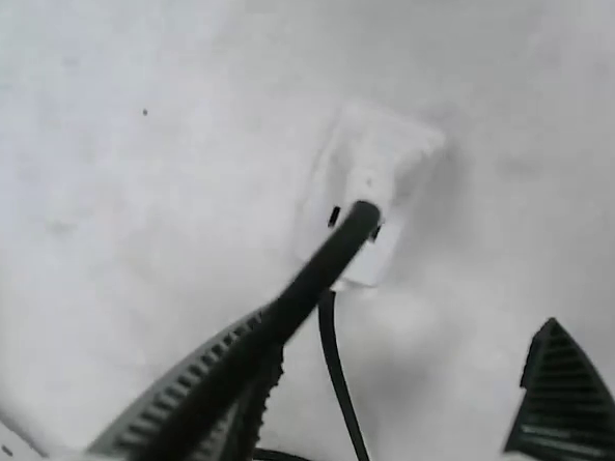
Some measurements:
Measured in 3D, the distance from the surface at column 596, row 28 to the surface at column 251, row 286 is 0.133 m.
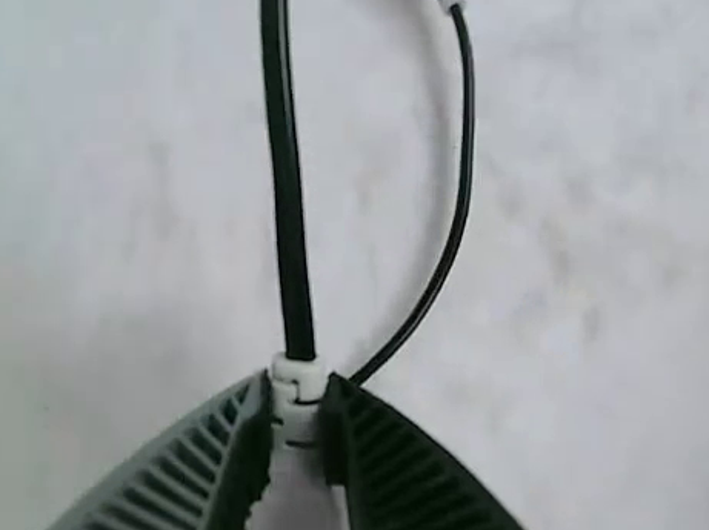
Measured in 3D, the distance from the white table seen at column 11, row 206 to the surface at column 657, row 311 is 0.185 m.
